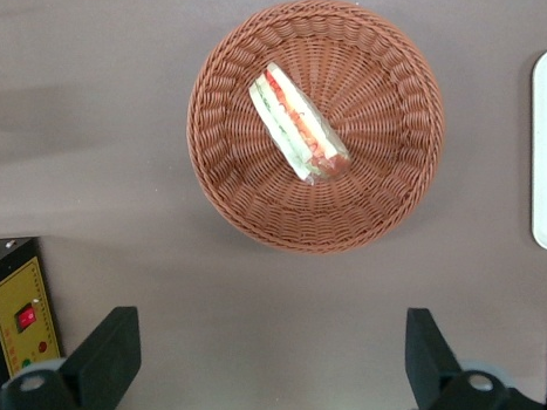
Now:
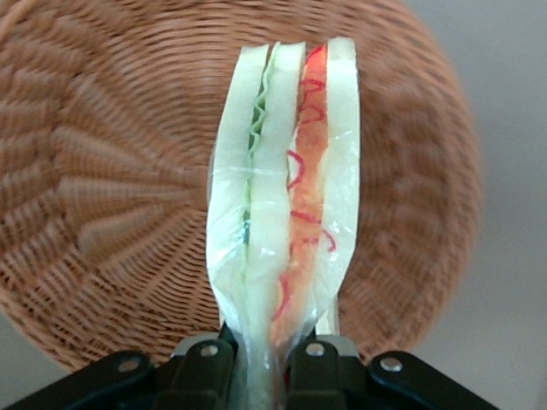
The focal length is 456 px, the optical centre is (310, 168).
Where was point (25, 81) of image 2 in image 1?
[214, 97]
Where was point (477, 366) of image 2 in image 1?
[476, 201]
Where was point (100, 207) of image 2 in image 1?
[252, 158]
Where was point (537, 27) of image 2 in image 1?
[450, 8]
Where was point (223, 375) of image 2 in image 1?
on the gripper
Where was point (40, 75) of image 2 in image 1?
[219, 93]
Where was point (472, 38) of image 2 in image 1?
[419, 22]
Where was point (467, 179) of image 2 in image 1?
[431, 87]
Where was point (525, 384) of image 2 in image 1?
[507, 206]
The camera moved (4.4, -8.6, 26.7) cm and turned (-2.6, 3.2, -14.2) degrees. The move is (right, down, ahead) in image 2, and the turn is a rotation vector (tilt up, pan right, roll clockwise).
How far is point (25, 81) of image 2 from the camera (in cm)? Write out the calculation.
In image 1: (214, 97)
Lens distortion: small
Without the rotation = (214, 97) rotated by (2.6, -3.2, 14.2) degrees = (210, 50)
Parallax in x = 210 − 25 = 185 px
Pixels from centre = 210 − 310 = -100 px
Depth = (focal length × move right − pixels from centre × move ahead) ÷ parallax = (456 × 4.4 − (-100) × 26.7) ÷ 185 = (2006.4 − (-2670)) ÷ 185 = 4676.4 ÷ 185 = 25.3 cm
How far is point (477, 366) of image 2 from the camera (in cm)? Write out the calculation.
In image 1: (476, 201)
Lens distortion: small
Without the rotation = (476, 201) rotated by (2.6, -3.2, 14.2) degrees = (437, 216)
Parallax in y = 216 − 366 = -150 px
Pixels from centre = 216 − 168 = 48 px
Depth = (focal length × move down − pixels from centre × move ahead) ÷ parallax = (456 × (-8.6) − 48 × 26.7) ÷ (-150) = (-3921.6 − 1281.6) ÷ (-150) = -5203.2 ÷ (-150) = 34.7 cm
